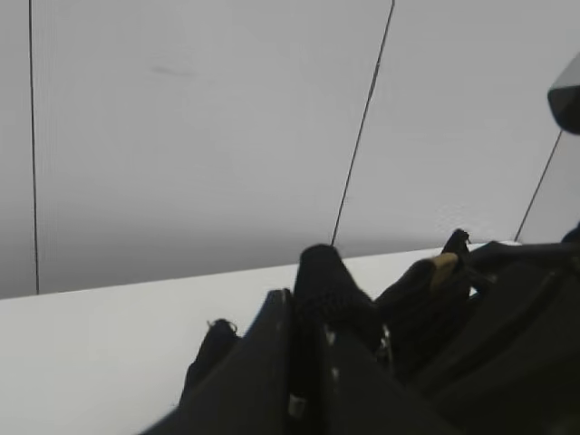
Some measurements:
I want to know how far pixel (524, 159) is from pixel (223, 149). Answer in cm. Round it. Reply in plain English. roughly 52 cm
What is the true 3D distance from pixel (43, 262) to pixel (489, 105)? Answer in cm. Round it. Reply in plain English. About 64 cm.
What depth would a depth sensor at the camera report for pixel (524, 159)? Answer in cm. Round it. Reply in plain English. It's roughly 76 cm from the lens.
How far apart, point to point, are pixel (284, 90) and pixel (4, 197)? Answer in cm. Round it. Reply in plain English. Best guess: 33 cm.
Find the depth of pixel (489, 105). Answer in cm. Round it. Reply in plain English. Its depth is about 68 cm.
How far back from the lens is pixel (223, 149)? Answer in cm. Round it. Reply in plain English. Close to 55 cm.
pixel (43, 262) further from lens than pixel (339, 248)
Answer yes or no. No.
